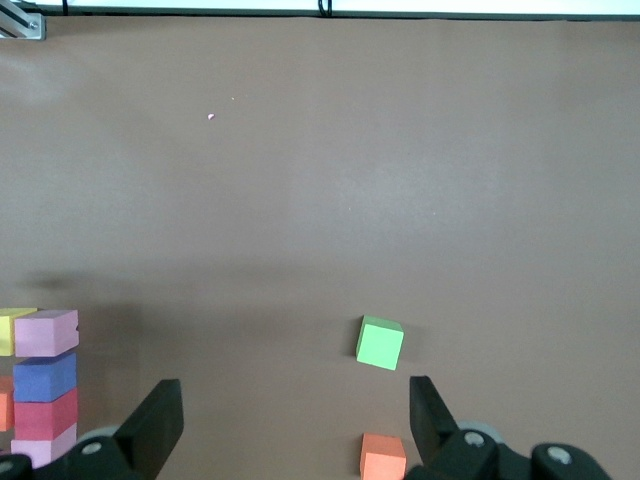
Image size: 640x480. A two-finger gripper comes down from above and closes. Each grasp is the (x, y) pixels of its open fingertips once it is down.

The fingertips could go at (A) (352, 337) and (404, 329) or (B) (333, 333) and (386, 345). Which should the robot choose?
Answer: A

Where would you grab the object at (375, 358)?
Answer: [[378, 314], [383, 369]]

